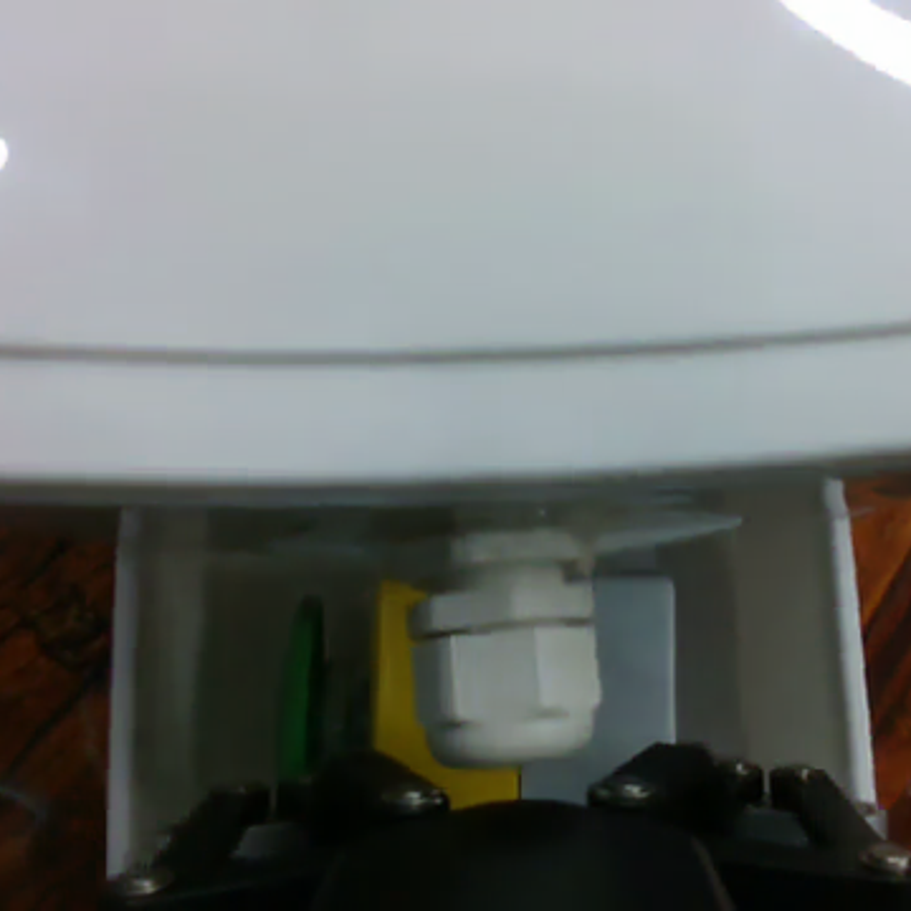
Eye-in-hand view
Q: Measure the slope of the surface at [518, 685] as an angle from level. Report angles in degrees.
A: 9
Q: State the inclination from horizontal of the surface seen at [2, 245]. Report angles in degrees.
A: 3
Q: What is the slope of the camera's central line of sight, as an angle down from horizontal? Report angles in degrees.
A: 82
